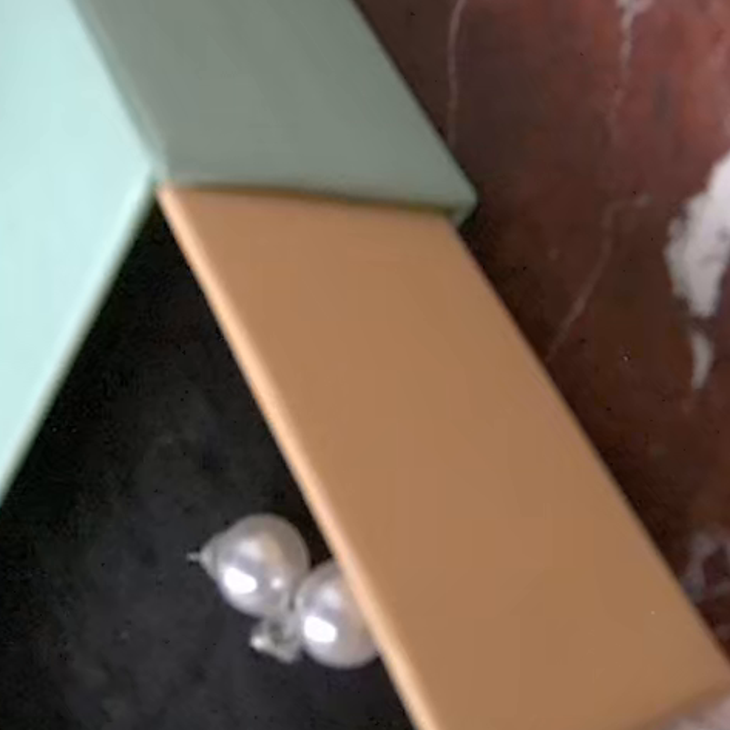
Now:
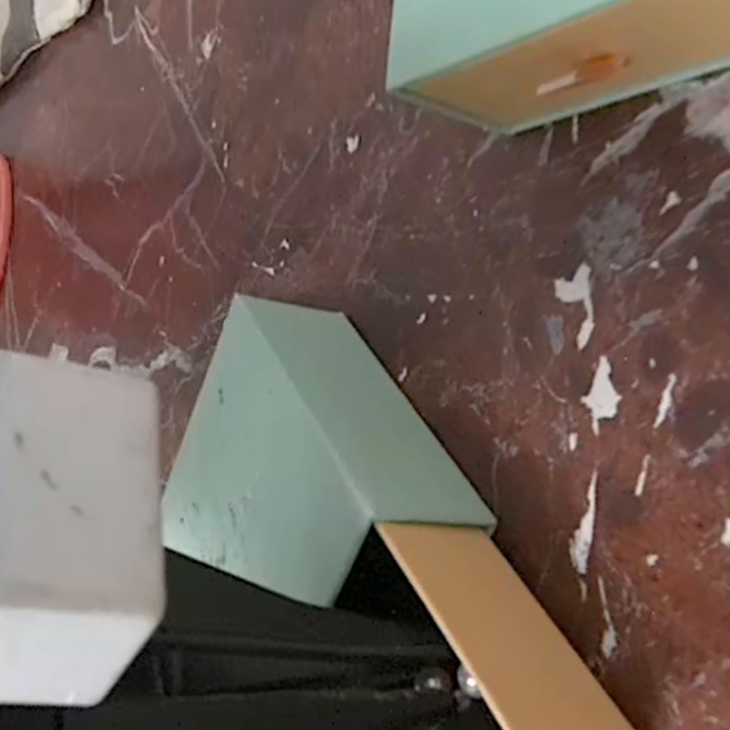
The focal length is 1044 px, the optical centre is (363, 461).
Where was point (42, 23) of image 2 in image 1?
out of view
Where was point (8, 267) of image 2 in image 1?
out of view
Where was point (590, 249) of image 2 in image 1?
out of view
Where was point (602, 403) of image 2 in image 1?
out of view
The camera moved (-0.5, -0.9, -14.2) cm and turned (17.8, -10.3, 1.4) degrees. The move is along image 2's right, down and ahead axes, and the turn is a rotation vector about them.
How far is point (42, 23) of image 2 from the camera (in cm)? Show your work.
In image 1: out of view, so can't triangulate
Depth ~ 55.8 cm
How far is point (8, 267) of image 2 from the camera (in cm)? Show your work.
In image 1: out of view, so can't triangulate
Depth ~ 60.9 cm
